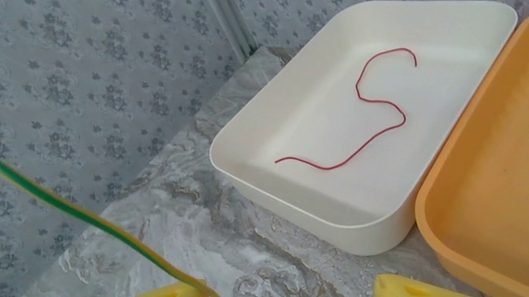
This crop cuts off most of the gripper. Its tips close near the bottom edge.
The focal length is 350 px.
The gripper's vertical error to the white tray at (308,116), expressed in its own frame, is 9.0 cm down.
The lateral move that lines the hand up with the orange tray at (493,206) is 20.0 cm right.
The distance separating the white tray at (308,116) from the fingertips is 44.7 cm.
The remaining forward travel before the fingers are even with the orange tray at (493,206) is 21.5 cm.
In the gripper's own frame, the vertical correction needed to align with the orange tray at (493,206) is 11.0 cm down.
